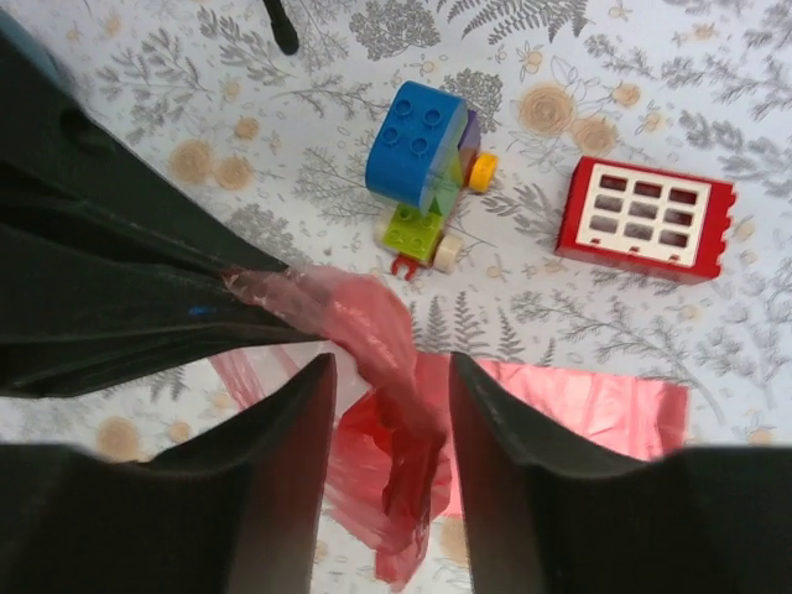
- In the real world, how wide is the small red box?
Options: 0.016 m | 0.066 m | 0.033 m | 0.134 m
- 0.066 m
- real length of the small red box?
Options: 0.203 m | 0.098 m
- 0.098 m
